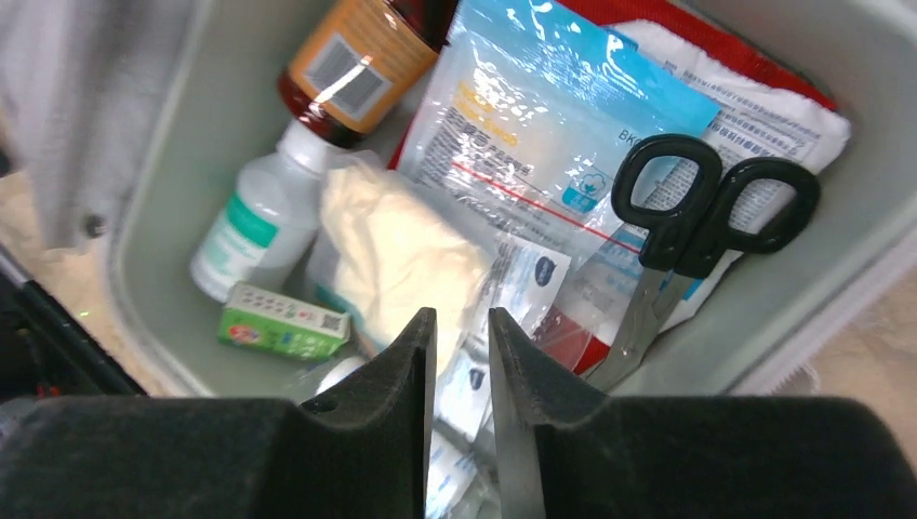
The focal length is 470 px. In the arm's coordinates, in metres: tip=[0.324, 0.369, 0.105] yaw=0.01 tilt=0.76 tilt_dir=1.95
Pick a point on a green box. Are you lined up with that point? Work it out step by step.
Green box: pixel (268, 323)
Where the gripper would land if it went straight down: (492, 290)
Error right in the picture ~ -0.107 m
Error up in the picture ~ -0.024 m
Picture right, in the arm's axes = (cos(yaw), sin(yaw)) = (cos(0.01), sin(0.01)) = (1.000, 0.010)
Picture up, in the arm's axes = (-sin(yaw), cos(yaw)) = (-0.010, 1.000)
Move = error right * picture right + error up * picture up = -0.107 * (1.000, 0.010) + (-0.024) * (-0.010, 1.000) = (-0.107, -0.025) m
Goal = tip + move = (0.324, 0.369) + (-0.107, -0.025) = (0.217, 0.344) m
Length of the move = sqrt((-0.107)**2 + (-0.025)**2) = 0.110 m
Lined up (within 0.02 m)? 0.110 >= 0.02, so no
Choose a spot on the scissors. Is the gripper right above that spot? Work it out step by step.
Scissors: pixel (692, 237)
Where the gripper would land if it went straight down: (492, 290)
Error right in the picture ~ 0.069 m
Error up in the picture ~ 0.023 m
Picture right, in the arm's axes = (cos(yaw), sin(yaw)) = (cos(0.01), sin(0.01)) = (1.000, 0.010)
Picture up, in the arm's axes = (-sin(yaw), cos(yaw)) = (-0.010, 1.000)
Move = error right * picture right + error up * picture up = 0.069 * (1.000, 0.010) + 0.023 * (-0.010, 1.000) = (0.069, 0.024) m
Goal = tip + move = (0.324, 0.369) + (0.069, 0.024) = (0.393, 0.393) m
Length of the move = sqrt(0.069**2 + 0.024**2) = 0.073 m
Lined up (within 0.02 m)? 0.073 >= 0.02, so no
